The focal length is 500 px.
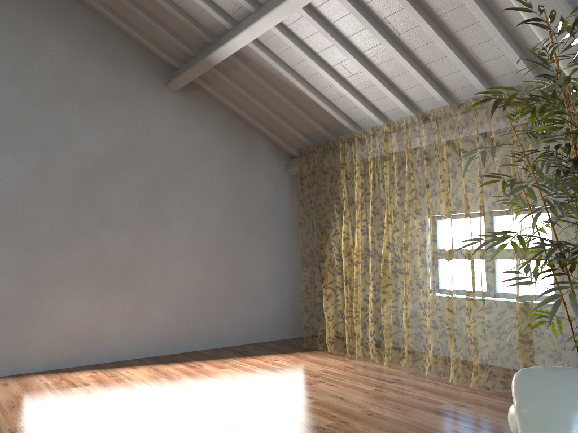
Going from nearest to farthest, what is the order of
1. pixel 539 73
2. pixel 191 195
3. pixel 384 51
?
pixel 539 73
pixel 384 51
pixel 191 195

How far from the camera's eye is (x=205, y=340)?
6244mm

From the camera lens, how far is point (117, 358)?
5599 mm

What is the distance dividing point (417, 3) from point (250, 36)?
1.55 m

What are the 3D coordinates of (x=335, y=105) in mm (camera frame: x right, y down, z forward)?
(520, -1260, 5658)

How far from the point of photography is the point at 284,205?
7088 millimetres

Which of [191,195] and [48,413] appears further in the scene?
[191,195]

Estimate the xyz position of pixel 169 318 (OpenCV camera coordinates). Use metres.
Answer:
(-1.43, 1.23, 5.99)

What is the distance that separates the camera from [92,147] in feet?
18.4

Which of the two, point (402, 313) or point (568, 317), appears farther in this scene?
point (402, 313)

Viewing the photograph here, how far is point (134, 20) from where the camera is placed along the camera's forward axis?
5.58 metres

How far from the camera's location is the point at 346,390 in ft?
14.2

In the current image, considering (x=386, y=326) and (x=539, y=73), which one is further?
(x=386, y=326)

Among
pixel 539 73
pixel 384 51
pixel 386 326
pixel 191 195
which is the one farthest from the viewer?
pixel 386 326

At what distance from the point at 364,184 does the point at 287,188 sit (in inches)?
357

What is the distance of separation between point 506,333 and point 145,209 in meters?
9.14

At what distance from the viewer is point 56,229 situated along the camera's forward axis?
532 centimetres

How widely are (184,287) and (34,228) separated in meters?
1.81

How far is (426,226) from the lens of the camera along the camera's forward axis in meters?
13.7

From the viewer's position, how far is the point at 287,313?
276 inches

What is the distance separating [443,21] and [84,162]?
394cm

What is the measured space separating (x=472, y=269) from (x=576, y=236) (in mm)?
5060

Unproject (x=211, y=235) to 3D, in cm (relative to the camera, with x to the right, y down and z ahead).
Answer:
(-98, 24, 639)
